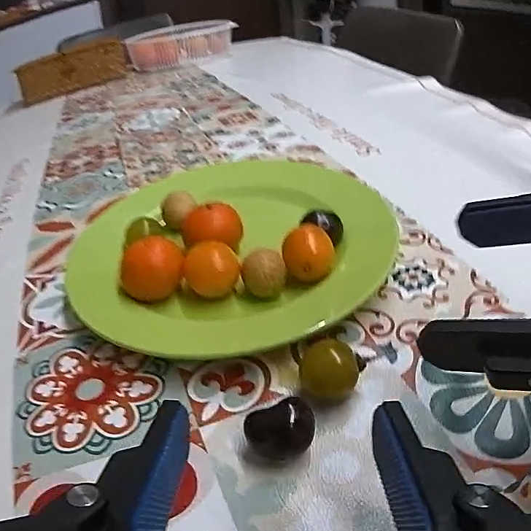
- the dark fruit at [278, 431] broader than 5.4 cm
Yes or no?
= no
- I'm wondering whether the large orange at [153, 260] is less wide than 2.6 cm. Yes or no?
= no
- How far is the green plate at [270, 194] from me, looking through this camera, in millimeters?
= 345
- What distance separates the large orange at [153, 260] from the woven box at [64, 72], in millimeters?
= 844
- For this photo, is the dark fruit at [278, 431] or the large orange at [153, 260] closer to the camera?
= dark fruit
